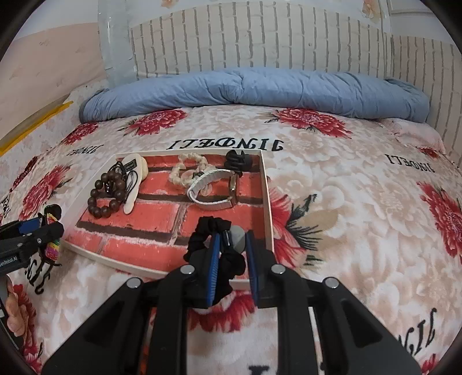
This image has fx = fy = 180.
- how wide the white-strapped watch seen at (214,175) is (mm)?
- around 73 mm
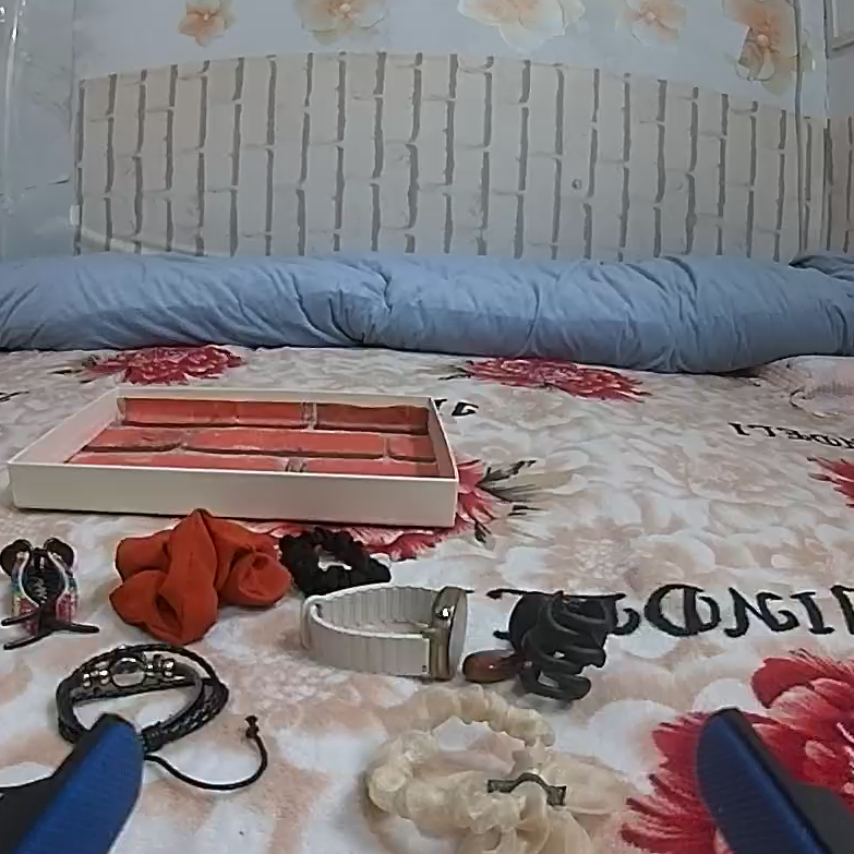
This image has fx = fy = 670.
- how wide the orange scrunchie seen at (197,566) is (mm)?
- around 50 mm
